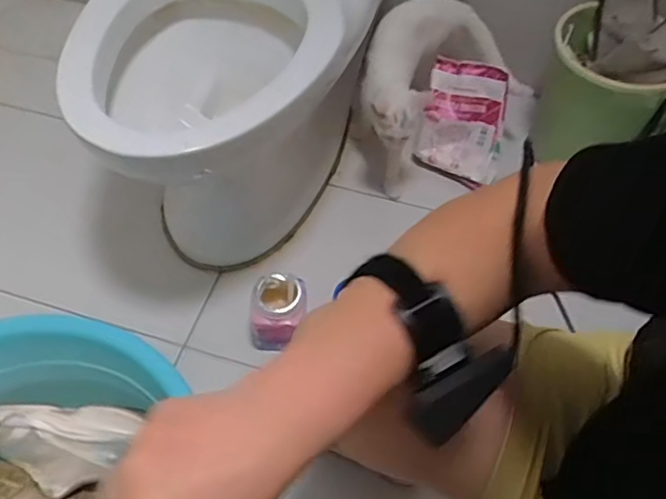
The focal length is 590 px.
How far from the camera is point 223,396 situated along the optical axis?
0.326 meters

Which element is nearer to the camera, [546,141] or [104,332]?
[104,332]

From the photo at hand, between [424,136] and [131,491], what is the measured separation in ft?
2.847

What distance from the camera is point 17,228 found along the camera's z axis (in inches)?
44.18

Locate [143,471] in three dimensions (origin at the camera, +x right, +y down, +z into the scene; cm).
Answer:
(-9.8, 11.5, 30.5)

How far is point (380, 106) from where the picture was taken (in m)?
0.892

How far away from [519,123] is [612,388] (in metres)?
0.704

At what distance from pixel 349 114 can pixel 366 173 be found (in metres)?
0.116

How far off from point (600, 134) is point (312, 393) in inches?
31.61

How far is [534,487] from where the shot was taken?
0.470 meters

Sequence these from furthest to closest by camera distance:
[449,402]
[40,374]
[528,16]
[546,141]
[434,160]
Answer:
[528,16], [434,160], [546,141], [40,374], [449,402]

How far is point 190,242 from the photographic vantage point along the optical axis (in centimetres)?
110.2

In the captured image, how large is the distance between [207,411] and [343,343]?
3.27 inches

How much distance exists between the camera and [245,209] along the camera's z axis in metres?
0.969

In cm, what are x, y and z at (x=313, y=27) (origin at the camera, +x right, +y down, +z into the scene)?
(-2.8, -32.7, 86.4)

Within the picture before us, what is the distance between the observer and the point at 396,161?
108.4 centimetres

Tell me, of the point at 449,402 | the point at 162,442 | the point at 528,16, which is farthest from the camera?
the point at 528,16

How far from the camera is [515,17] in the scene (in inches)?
47.32

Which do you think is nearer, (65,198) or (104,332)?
(104,332)

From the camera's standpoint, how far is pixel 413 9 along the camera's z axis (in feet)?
3.114

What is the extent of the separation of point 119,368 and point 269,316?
0.210 m

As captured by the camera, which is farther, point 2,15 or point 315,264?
point 2,15

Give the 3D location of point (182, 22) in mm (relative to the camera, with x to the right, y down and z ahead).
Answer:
(-221, -334, 865)
